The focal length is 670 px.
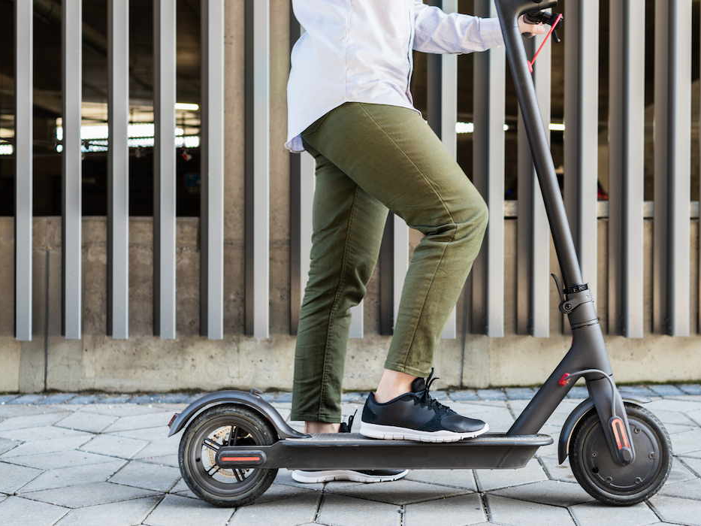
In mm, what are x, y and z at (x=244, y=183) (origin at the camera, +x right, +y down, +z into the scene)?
(-459, -344, 2934)

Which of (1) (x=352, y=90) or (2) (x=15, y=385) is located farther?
(2) (x=15, y=385)

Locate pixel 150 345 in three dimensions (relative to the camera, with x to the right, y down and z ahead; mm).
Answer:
(-867, 358, 2949)

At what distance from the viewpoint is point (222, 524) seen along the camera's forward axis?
1.47m

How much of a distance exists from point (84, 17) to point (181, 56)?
8.24 ft

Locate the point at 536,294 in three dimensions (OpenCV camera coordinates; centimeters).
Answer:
(79, 14, 283)

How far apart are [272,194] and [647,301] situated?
172 centimetres

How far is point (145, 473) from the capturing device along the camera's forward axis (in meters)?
1.87

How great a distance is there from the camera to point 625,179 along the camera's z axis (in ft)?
9.40

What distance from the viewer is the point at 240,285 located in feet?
9.61

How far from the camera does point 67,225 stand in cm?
286

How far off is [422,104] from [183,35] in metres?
4.41

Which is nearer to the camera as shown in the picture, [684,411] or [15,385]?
[684,411]

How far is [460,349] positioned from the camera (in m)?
2.92

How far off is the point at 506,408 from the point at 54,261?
199 centimetres

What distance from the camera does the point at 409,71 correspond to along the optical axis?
1557 mm

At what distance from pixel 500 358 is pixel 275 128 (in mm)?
1406

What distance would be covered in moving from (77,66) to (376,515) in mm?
2317

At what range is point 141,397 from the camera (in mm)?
2895

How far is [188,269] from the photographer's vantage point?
293 centimetres

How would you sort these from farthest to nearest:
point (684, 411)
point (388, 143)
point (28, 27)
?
point (28, 27)
point (684, 411)
point (388, 143)

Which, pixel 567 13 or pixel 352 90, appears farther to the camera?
pixel 567 13

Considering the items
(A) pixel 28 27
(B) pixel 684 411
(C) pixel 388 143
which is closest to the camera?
(C) pixel 388 143
